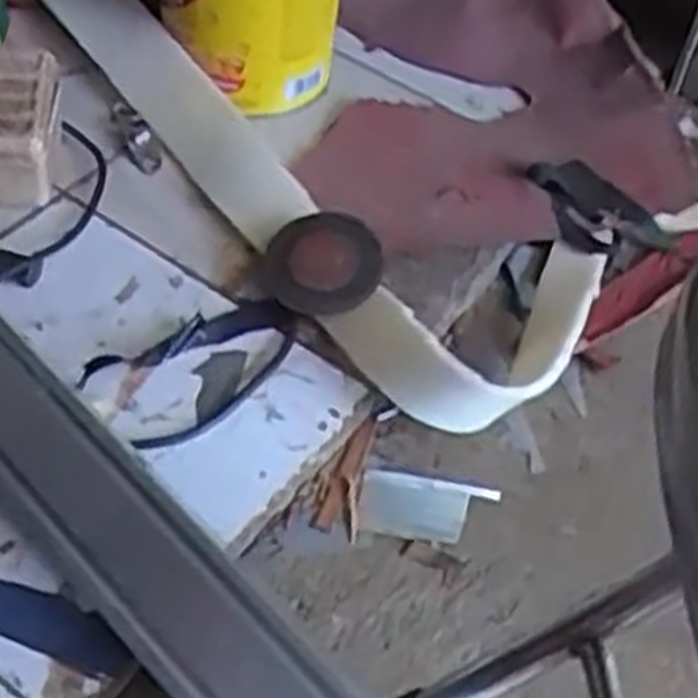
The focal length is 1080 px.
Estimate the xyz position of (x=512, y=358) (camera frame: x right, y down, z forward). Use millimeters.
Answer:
(118, 7, 788)

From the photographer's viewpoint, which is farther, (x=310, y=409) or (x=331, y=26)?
(x=331, y=26)

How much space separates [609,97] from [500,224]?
171 mm

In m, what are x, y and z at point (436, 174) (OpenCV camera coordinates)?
(0.070, -0.141, 0.875)

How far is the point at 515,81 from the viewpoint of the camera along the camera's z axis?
945 millimetres

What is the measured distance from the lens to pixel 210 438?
69.1cm

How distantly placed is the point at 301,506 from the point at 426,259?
0.239 meters

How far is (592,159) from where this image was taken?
0.933 m

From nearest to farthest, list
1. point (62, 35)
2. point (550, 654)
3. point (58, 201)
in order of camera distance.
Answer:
point (550, 654), point (58, 201), point (62, 35)

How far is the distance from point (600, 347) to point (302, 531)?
0.263 meters

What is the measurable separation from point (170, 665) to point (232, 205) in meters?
0.369

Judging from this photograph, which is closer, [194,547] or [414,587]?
[194,547]

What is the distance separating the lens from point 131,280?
2.491 ft

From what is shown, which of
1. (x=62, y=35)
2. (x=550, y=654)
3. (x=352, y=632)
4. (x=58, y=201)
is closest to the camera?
(x=550, y=654)

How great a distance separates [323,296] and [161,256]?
0.127 meters

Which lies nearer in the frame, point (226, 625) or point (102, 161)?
point (226, 625)

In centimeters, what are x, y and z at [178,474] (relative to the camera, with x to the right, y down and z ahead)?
(-10.5, 7.8, 66.9)

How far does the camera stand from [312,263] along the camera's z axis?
75.8cm

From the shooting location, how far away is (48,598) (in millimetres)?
617

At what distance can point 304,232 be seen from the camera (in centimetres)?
78.0

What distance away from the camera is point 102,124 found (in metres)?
0.856

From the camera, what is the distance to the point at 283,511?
2.227 feet

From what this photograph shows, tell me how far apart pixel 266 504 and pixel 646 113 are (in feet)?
1.604
